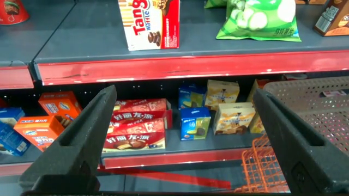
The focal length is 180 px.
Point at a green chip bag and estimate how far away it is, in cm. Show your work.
Position in the image: (256, 18)
Endpoints: (227, 18), (296, 21)
Span in the image = sqrt((296 - 227)**2 + (21 - 18)**2) = 69 px
True span ~ 13.1 cm
Depth = focal length * true span / span in the image = 180 * 13.1 / 69 = 34.2 cm
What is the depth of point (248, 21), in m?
0.318
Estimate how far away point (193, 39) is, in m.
0.338
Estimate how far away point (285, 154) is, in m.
0.089
